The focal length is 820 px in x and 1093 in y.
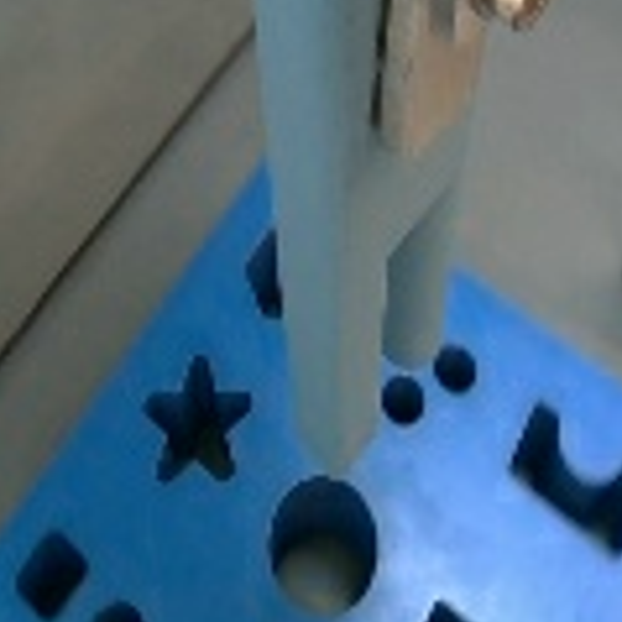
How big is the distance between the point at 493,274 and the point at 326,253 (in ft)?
0.957

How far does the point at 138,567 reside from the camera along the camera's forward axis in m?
0.325

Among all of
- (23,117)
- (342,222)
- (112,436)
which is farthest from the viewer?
(23,117)

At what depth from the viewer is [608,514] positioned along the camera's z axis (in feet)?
1.190

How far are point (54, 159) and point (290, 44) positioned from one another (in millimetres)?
325

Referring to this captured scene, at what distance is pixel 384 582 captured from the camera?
323 mm

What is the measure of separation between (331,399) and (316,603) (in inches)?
6.72

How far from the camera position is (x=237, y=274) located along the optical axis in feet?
1.244

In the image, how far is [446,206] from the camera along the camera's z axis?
0.671ft

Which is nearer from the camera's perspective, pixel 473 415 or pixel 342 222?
pixel 342 222

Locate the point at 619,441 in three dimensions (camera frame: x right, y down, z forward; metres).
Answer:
(0.130, 0.041, 0.348)

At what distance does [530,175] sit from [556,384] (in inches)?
5.47

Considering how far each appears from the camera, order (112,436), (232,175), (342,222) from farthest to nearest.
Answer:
(232,175), (112,436), (342,222)

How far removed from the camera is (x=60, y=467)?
0.341 m

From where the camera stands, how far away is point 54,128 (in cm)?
42.7

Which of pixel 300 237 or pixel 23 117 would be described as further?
pixel 23 117

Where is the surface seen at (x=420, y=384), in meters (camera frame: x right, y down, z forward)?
(0.048, 0.023, 0.358)

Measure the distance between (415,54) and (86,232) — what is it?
34.5 centimetres

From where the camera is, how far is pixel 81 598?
12.58 inches

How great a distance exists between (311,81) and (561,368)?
0.850 feet

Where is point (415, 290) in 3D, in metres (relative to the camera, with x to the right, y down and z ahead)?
(0.029, -0.005, 0.230)

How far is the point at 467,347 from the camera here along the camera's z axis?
1.200 ft

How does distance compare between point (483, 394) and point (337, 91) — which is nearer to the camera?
point (337, 91)
